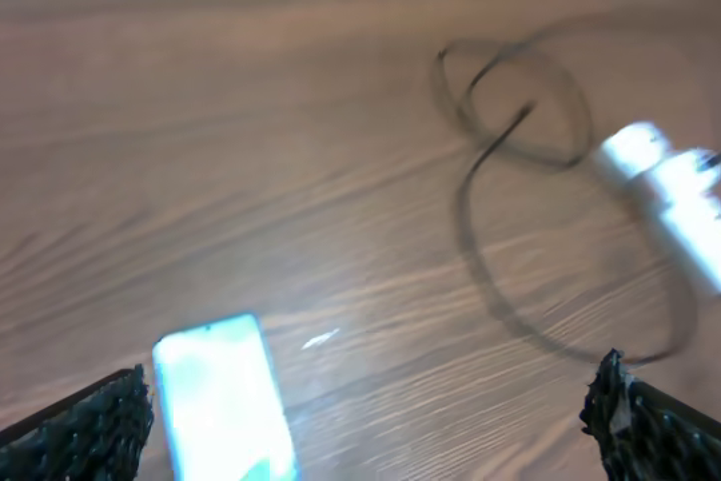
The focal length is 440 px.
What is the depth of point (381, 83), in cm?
49.6
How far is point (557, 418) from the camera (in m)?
0.364
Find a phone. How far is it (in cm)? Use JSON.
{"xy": [219, 400], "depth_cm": 31.2}
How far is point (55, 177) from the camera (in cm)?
36.5
